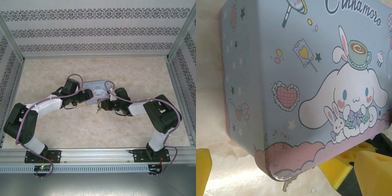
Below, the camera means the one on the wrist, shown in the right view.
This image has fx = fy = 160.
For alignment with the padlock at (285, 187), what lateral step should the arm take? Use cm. 0.3 to the right
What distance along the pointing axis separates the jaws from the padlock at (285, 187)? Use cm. 5.8
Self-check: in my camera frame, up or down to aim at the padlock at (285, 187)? down
